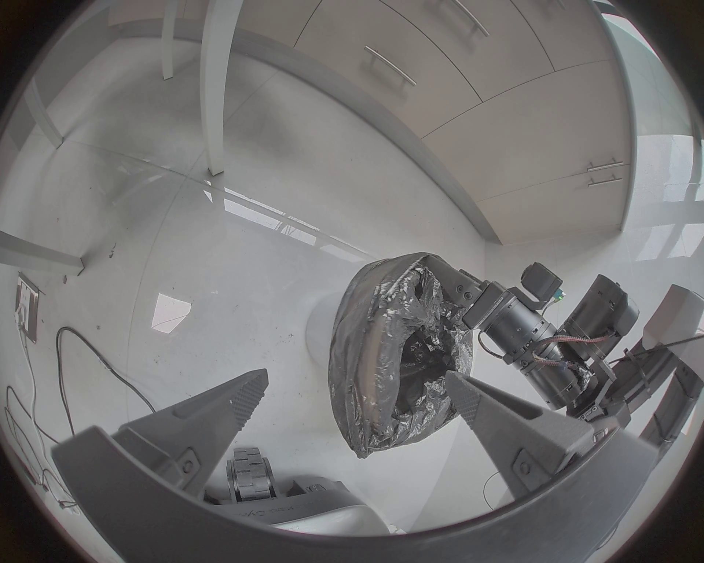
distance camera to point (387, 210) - 0.54 meters
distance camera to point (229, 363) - 0.30 meters
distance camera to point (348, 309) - 0.22 meters
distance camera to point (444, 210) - 0.74 meters
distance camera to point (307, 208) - 0.40 meters
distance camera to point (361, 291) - 0.21 meters
